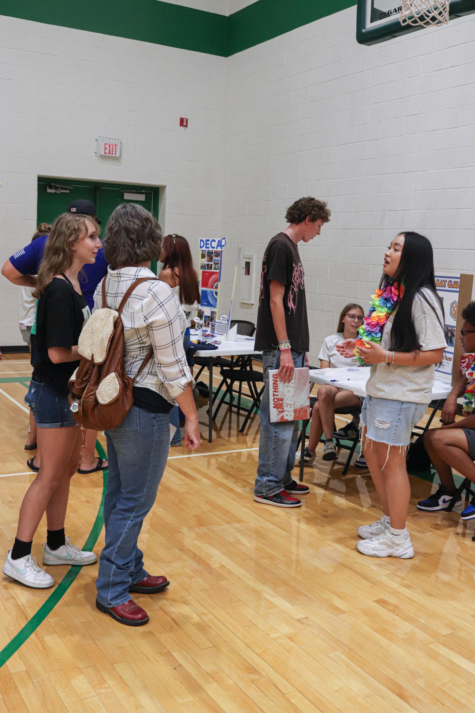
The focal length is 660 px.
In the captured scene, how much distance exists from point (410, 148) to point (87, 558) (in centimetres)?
534

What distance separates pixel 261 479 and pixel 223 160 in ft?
23.8

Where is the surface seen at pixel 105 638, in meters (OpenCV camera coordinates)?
(-0.47, 1.01, 2.36)

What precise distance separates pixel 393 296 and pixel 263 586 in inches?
55.2

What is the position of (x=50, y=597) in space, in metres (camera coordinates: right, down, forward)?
(-0.75, 0.97, 2.64)

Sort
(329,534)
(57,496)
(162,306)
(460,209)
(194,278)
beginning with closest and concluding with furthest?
(162,306)
(57,496)
(329,534)
(194,278)
(460,209)

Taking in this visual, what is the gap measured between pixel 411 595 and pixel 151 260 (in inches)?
70.1

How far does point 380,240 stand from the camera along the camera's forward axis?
7.05 m

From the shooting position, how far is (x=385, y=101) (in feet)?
22.7

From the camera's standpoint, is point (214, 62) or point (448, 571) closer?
point (448, 571)

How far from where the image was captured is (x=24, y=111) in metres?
8.49

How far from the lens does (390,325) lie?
3008mm

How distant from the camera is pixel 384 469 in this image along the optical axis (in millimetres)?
3119

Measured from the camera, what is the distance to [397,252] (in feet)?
9.75

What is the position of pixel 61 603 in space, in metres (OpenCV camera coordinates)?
(-0.70, 0.98, 2.60)

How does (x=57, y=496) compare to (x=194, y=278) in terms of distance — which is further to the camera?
(x=194, y=278)

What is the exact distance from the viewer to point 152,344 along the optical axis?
2.25m

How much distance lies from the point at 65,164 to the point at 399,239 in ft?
22.8

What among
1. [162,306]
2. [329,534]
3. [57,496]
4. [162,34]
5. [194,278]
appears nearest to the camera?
[162,306]

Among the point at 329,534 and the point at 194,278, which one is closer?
the point at 329,534

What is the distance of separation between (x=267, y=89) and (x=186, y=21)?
1.76 meters

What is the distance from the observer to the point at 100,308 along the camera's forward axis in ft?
7.48

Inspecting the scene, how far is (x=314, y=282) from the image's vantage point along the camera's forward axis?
318 inches
